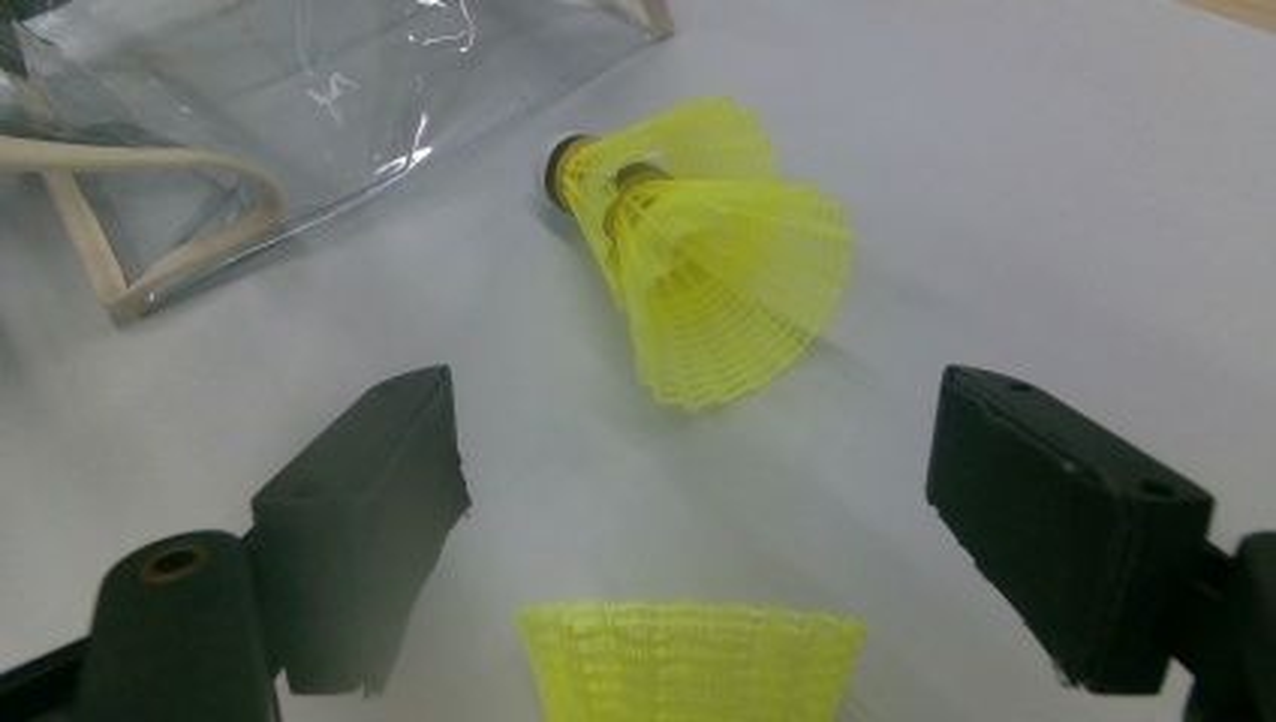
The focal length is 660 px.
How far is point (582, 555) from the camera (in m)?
0.166
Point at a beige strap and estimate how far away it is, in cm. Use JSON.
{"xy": [37, 154], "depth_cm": 16.4}
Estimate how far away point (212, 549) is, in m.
0.063
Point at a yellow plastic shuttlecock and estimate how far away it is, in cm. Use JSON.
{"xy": [720, 242], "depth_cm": 19.7}
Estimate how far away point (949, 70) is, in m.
0.255
